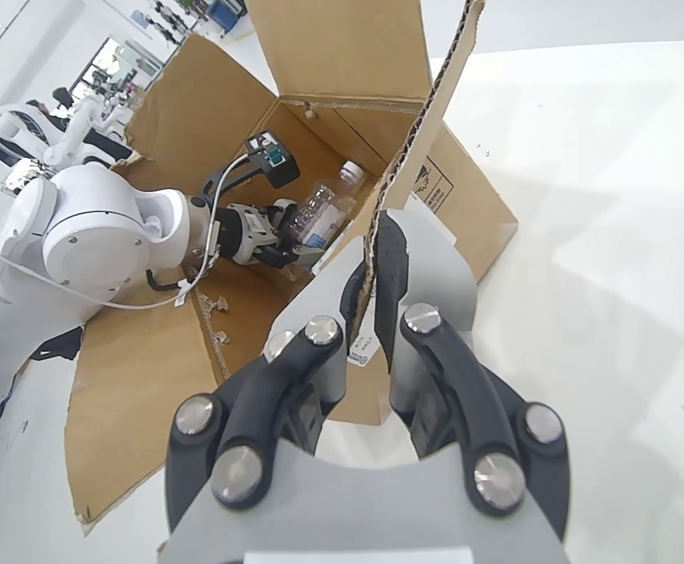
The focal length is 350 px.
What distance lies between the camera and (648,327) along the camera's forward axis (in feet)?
0.71

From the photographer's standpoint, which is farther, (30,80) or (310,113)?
(30,80)

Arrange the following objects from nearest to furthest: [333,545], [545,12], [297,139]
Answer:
1. [333,545]
2. [297,139]
3. [545,12]

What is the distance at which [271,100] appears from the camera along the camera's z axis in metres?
0.45

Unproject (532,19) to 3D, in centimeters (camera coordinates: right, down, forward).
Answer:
(76.2, -105.8, 119.3)

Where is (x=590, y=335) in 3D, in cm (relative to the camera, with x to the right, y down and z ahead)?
(18.2, 4.2, 24.2)

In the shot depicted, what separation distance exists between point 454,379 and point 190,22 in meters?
7.13

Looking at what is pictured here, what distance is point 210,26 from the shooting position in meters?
5.25

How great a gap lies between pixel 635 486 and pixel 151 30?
752.4 cm

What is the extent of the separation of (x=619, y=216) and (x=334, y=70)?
26.6cm

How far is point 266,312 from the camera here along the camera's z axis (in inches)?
16.52

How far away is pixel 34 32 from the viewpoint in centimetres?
501.3

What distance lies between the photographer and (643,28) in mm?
855

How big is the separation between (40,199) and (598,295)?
445 mm

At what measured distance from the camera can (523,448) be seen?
6.4cm

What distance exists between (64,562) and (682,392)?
3.14 m

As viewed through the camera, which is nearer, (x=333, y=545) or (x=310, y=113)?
(x=333, y=545)

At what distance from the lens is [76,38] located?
17.326 ft

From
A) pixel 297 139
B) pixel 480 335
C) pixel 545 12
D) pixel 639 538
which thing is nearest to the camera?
pixel 639 538

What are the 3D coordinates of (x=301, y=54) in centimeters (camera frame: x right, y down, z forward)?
(-4.1, -21.1, 30.6)

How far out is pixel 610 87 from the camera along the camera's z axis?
285 mm

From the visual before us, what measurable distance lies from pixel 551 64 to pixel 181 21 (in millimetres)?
6847

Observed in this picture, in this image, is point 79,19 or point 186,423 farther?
point 79,19
